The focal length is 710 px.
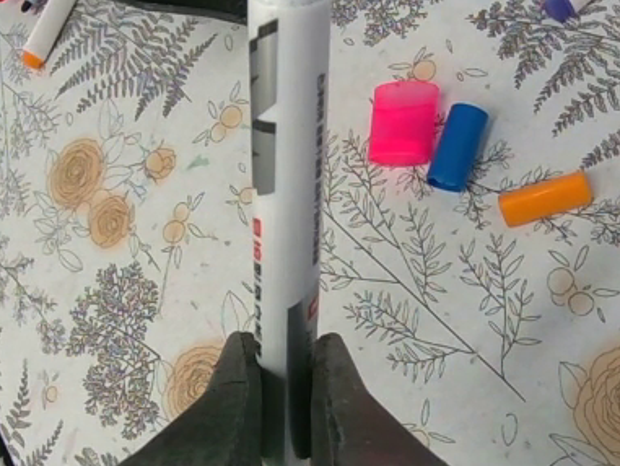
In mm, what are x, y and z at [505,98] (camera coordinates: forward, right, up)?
(277, 76, 52)

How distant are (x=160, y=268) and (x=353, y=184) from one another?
0.102 meters

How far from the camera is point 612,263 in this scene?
0.242m

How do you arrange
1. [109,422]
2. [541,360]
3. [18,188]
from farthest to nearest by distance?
[18,188] → [109,422] → [541,360]

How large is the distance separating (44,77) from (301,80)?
0.361 meters

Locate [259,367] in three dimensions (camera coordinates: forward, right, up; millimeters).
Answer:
(119, -9, -23)

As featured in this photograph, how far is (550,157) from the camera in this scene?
262 mm

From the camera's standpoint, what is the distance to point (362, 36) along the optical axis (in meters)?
0.315

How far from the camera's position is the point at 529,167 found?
265 mm

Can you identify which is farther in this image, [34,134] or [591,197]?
[34,134]

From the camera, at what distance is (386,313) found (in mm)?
274

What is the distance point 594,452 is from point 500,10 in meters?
0.173

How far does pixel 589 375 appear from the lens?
23.5 centimetres

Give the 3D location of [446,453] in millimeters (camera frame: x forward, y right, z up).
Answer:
(249, 49, -79)

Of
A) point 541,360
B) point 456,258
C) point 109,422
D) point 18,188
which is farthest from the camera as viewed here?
point 18,188

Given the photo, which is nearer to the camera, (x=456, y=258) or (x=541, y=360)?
(x=541, y=360)

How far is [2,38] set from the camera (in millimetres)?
440

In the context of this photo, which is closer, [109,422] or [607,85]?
[607,85]

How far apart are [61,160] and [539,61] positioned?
9.87 inches

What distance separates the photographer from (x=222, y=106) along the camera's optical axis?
341mm

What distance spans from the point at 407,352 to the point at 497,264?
4.7 cm

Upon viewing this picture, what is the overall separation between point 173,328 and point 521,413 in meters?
0.156

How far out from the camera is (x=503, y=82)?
27.9 cm
